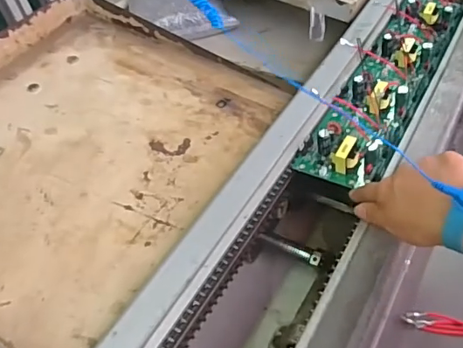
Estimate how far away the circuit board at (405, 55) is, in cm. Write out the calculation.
Opposite edges: (378, 38), (431, 65)
Real size ≈ 8.5 cm
Size in the image = √((431 − 378)² + (65 − 38)²) = 59 px
Focal length ≈ 490 px
Distance = focal length × real size / size in the image = 490 × 8.5 / 59 = 70.6 cm
